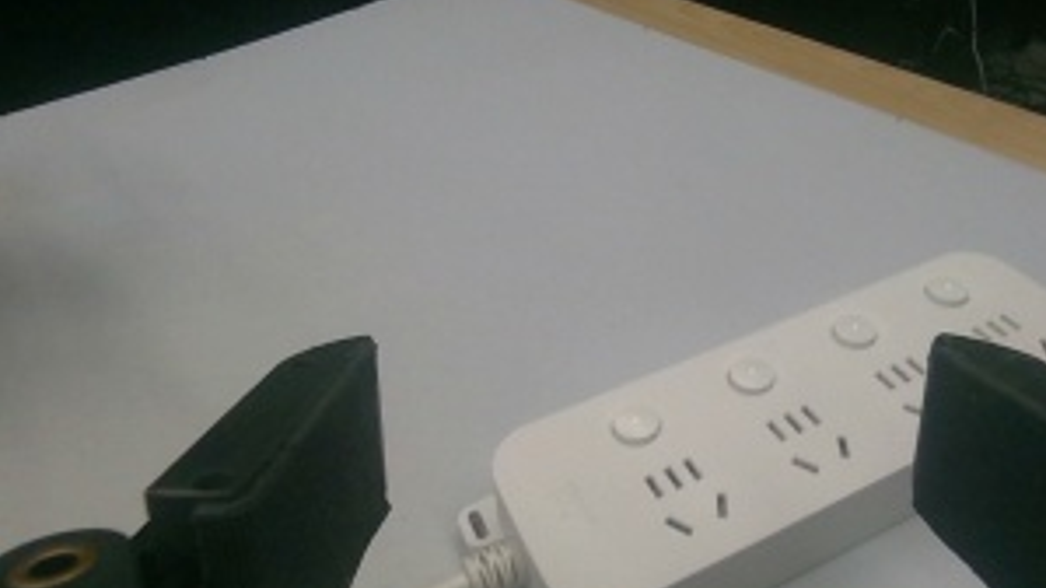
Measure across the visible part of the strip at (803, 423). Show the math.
True size ≈ 7.0 cm
Edges: (766, 330), (851, 541)
Apparent size = √((851 - 766)² + (541 - 330)²) = 227 px
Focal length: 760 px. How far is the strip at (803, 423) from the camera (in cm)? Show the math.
Depth = focal length · true size / apparent size = 760 · 7.0 / 227 = 23.4 cm
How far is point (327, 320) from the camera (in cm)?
31.7
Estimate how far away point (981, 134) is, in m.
0.44
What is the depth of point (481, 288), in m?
0.33
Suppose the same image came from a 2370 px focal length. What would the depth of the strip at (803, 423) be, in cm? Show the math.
Depth = focal length · true size / apparent size = 2370 · 7.0 / 227 = 73.1 cm
